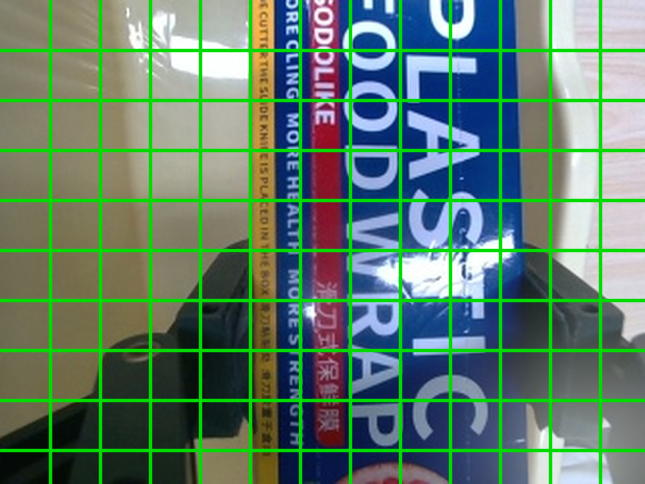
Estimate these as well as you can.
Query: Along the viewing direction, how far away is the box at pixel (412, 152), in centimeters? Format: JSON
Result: {"value_cm": 8.3}
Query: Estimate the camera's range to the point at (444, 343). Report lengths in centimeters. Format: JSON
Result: {"value_cm": 8.2}
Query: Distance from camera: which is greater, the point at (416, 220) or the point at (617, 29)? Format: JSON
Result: {"value": "point at (617, 29)"}
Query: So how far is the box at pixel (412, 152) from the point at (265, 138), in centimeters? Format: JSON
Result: {"value_cm": 2.8}
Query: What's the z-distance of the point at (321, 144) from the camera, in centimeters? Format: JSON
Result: {"value_cm": 8.2}
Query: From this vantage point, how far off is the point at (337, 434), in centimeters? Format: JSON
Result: {"value_cm": 8.1}
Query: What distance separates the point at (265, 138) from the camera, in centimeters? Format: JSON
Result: {"value_cm": 8.3}
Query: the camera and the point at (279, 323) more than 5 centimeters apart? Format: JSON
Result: {"value": true}
